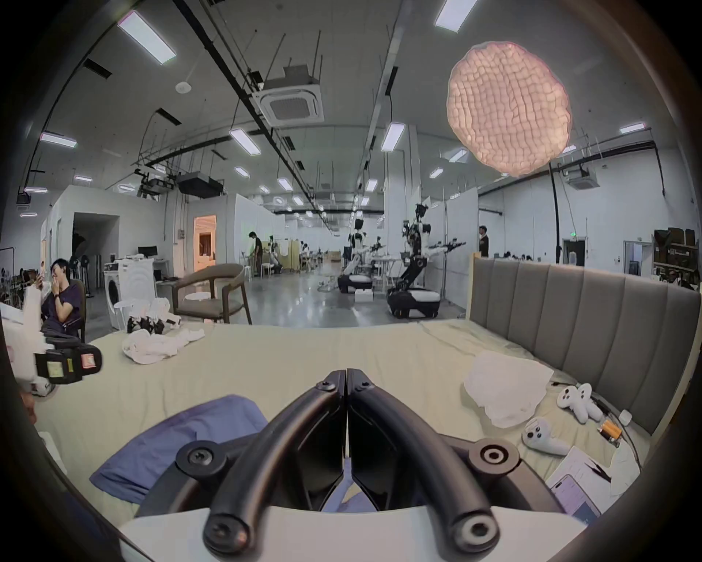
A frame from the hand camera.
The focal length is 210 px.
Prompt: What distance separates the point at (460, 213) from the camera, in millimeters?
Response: 2755 millimeters

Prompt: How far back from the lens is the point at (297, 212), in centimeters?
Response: 725.0 centimeters

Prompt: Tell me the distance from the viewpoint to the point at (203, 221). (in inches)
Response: 242.5 inches

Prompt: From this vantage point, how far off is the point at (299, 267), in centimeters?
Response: 714.6 centimeters

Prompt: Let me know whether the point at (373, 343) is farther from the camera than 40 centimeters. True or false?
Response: true

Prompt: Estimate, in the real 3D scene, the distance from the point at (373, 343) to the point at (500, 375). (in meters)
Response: 0.512 meters

